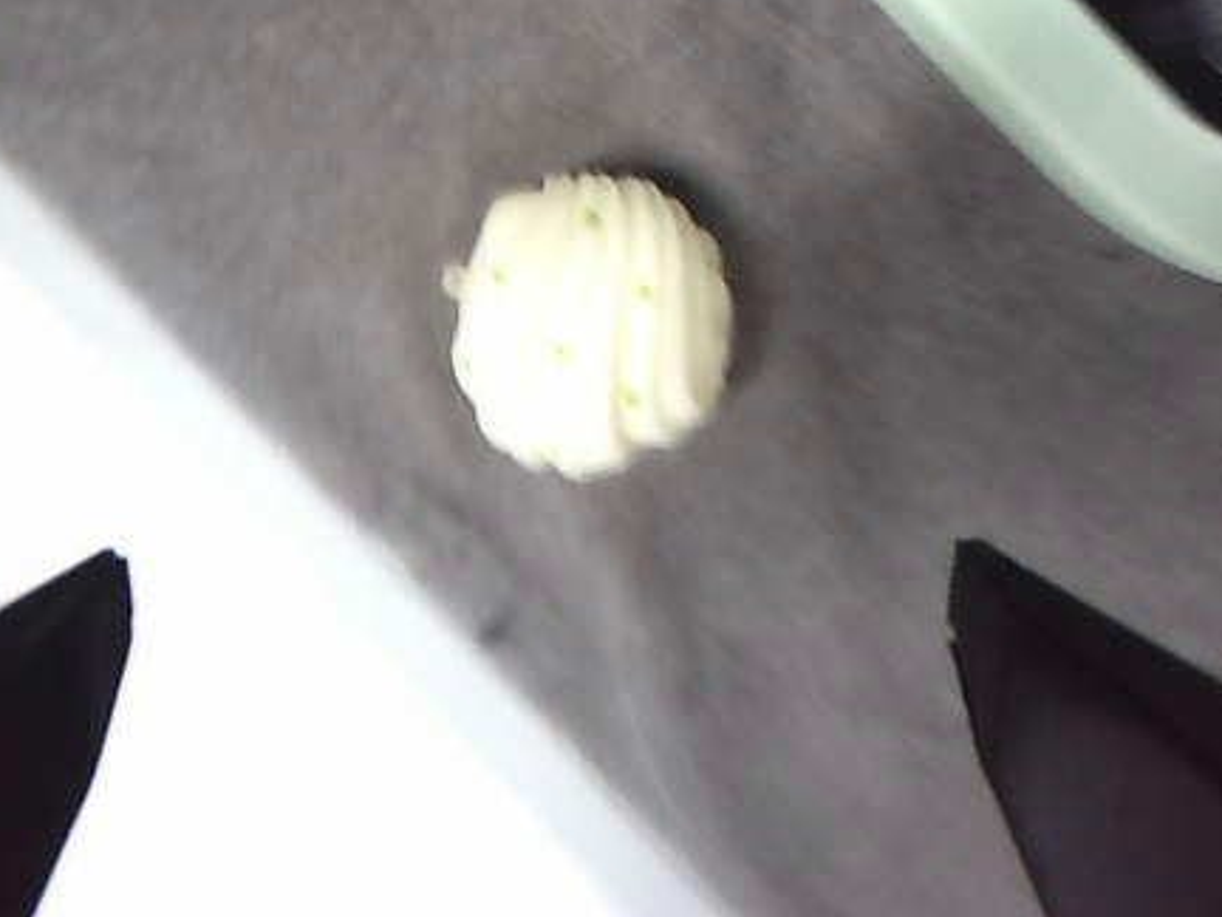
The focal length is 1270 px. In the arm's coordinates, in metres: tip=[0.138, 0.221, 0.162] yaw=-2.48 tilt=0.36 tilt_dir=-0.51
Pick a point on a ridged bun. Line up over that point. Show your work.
Ridged bun: at (589, 321)
Where the gripper would land: (629, 417)
Error right in the image ≈ -0.007 m
Error up in the image ≈ 0.018 m
Image right, in the arm's axes = (cos(yaw), sin(yaw)) = (cos(-2.48), sin(-2.48)) = (-0.789, -0.614)
Image up, in the arm's axes = (-sin(yaw), cos(yaw)) = (0.614, -0.789)
Move = error right × image right + error up × image up = -0.007 × (-0.789, -0.614) + 0.018 × (0.614, -0.789) = (0.017, -0.010) m
New position = tip + move = (0.138, 0.221) + (0.017, -0.010) = (0.155, 0.211) m
Length of the move = √(0.017² + (-0.010)²) = 0.01972 m
Lined up already (within 0.02 m)? 0.01972 < 0.02, so yes
